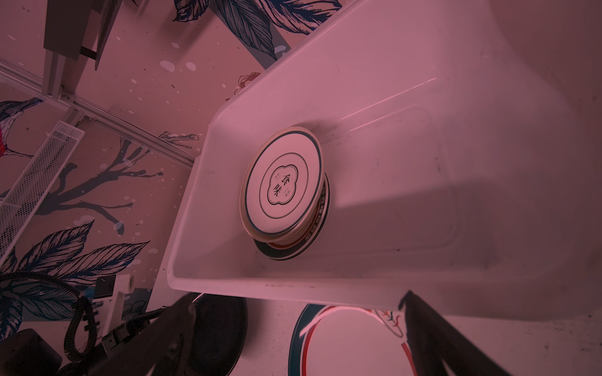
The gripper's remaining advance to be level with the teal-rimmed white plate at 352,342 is 3.3 inches.
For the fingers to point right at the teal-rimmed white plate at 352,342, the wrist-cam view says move down.
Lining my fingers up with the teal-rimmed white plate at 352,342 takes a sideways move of 2.5 inches right.
